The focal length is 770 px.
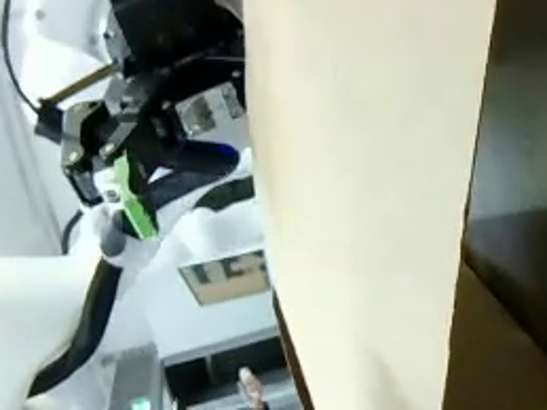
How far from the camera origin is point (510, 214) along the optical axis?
0.28 metres

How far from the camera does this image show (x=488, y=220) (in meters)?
0.31

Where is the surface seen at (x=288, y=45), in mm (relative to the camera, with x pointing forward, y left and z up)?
(237, -4, 49)

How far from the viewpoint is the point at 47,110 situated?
0.42m

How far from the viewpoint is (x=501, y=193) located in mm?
284

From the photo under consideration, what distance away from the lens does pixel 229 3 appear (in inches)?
16.18

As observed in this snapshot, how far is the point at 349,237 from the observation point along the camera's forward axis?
0.18 m

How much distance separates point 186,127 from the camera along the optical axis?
37.8 centimetres

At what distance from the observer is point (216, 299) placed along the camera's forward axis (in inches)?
123.82

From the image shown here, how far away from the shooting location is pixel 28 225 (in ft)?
17.39

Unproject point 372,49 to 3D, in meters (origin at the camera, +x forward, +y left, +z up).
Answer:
(0.151, -0.019, 0.031)
